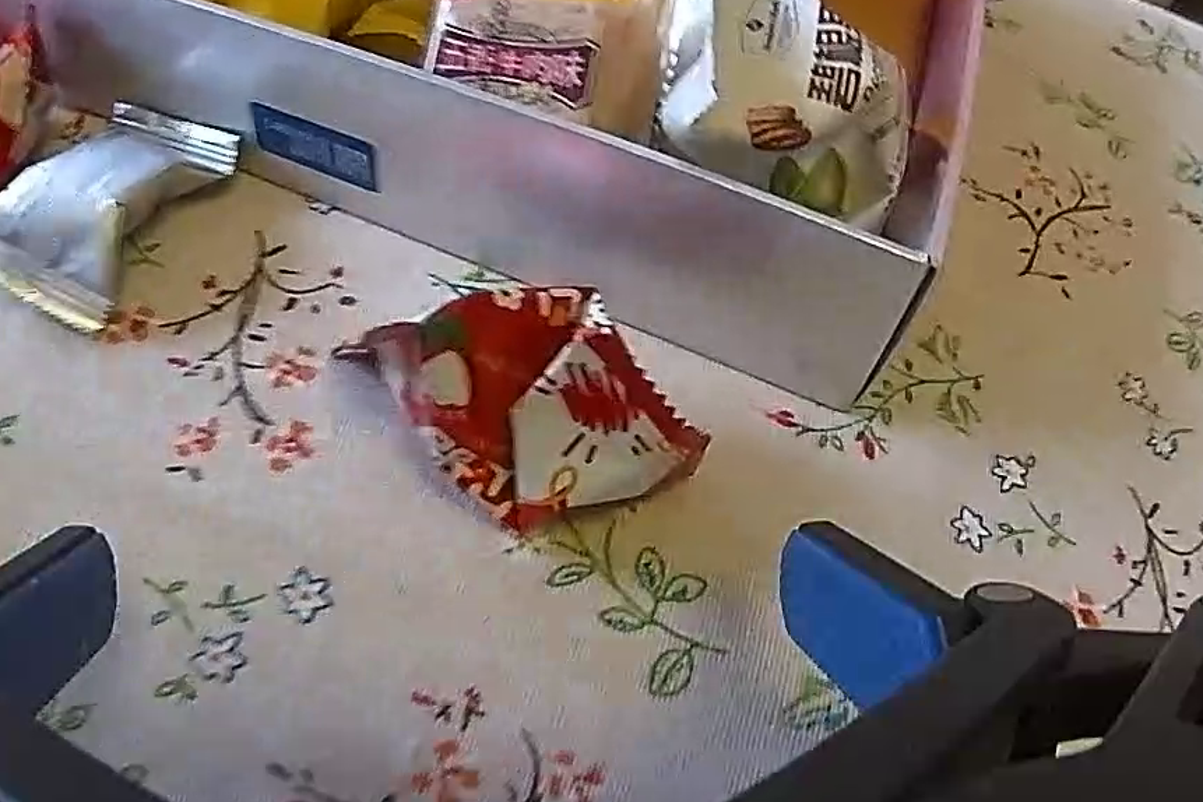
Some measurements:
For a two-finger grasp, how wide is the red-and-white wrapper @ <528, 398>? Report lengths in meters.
My estimate is 0.037 meters.
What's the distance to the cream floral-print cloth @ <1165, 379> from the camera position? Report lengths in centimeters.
Estimated at 20.6 centimeters.
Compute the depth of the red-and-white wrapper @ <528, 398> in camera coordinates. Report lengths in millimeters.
Estimated at 165 millimeters.
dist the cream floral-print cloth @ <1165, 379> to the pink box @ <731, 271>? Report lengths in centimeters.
roughly 12.3 centimeters
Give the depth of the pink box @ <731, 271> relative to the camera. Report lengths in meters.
About 0.189 meters.
